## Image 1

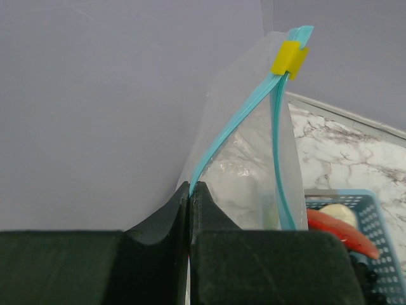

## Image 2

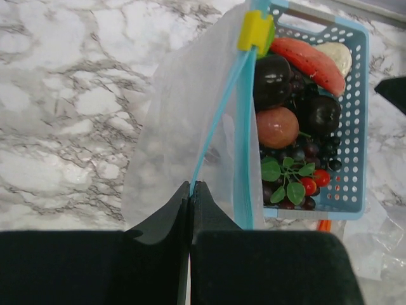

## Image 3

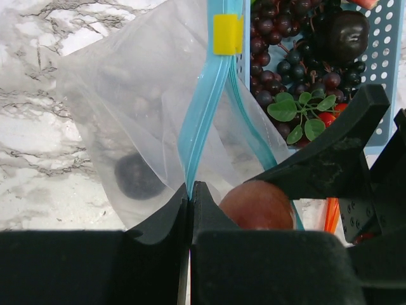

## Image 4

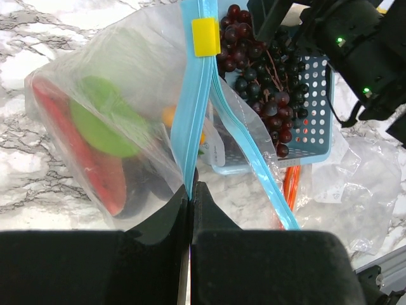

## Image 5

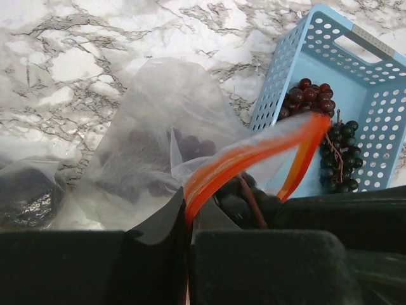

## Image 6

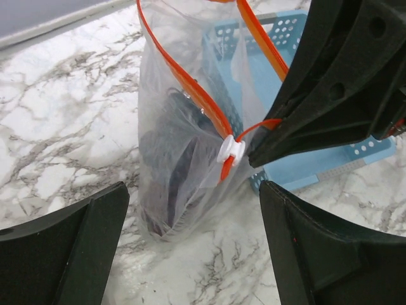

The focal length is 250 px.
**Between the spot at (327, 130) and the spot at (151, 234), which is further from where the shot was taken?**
spot at (151, 234)

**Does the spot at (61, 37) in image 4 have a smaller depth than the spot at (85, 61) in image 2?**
yes

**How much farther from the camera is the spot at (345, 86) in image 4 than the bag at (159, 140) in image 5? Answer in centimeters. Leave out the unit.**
17.5

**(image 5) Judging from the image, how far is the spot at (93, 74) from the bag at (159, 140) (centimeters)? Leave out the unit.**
11.7

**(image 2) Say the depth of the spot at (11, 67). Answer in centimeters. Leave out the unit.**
32.1

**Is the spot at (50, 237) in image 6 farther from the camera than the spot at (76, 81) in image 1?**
no

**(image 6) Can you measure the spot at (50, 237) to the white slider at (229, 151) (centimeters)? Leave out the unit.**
10.1

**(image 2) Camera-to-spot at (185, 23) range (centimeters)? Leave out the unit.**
39.1

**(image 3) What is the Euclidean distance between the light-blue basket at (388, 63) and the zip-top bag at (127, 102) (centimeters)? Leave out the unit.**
34.8

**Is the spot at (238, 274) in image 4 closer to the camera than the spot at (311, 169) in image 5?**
yes

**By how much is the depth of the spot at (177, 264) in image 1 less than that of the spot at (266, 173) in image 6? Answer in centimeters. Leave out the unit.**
27.9

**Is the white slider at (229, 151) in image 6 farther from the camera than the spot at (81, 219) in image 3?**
no

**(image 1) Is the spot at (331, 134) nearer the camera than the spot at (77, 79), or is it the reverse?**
spot at (77, 79)

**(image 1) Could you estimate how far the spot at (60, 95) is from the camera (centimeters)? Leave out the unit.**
29.6

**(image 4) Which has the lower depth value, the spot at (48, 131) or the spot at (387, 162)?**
spot at (48, 131)

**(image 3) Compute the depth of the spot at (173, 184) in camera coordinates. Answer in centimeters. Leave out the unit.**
33.5

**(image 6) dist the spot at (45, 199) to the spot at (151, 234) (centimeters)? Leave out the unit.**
15.8

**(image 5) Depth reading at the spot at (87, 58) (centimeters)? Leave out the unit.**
30.9

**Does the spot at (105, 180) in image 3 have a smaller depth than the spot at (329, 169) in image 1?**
yes

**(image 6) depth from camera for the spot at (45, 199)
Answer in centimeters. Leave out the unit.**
34.8

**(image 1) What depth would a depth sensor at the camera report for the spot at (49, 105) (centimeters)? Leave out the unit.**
29.3

